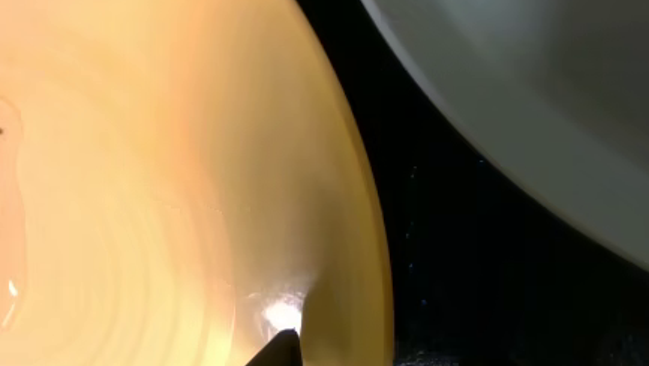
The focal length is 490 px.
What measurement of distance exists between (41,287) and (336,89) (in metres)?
0.080

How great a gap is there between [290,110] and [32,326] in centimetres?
8.0

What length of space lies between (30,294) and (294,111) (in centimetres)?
7.5

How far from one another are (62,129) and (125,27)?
0.026 meters

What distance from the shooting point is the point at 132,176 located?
103 mm

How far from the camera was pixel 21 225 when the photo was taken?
0.114 meters

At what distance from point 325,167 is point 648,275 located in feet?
0.214

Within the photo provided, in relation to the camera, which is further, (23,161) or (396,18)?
(23,161)

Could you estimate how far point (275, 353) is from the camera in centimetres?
8.5

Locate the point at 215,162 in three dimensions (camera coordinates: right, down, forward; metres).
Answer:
(-0.021, -0.004, 0.098)

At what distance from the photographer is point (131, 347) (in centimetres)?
10.9

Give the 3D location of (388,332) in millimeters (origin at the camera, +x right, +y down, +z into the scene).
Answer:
(13, 29, 92)

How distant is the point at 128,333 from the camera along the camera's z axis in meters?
0.109

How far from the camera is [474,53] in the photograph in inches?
3.43

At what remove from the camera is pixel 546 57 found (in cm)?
8.7

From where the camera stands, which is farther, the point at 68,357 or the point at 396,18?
the point at 68,357

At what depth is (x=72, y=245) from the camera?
110 millimetres

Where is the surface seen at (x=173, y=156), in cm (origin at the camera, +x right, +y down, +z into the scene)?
(-3.0, -0.5, 10.0)

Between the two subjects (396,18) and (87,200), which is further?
(87,200)

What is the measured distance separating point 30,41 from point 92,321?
0.198ft

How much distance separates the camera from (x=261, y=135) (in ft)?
0.309
